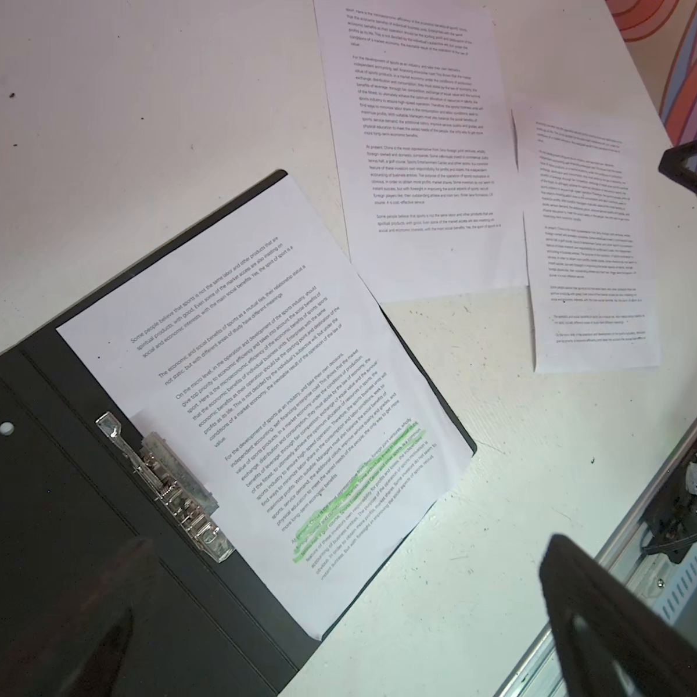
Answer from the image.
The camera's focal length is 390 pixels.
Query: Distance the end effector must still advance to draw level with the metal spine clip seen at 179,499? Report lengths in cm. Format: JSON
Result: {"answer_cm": 14.8}
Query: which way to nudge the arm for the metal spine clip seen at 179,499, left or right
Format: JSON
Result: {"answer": "left"}
